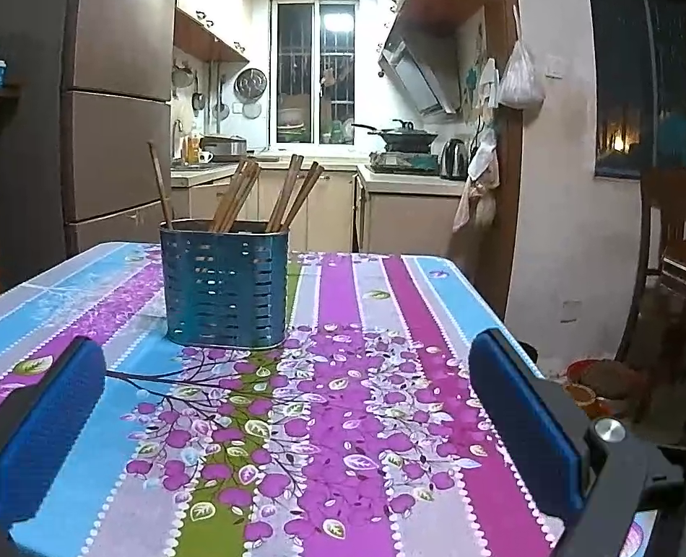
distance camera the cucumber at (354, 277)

No cucumber in this image

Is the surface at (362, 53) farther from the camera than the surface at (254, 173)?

Yes

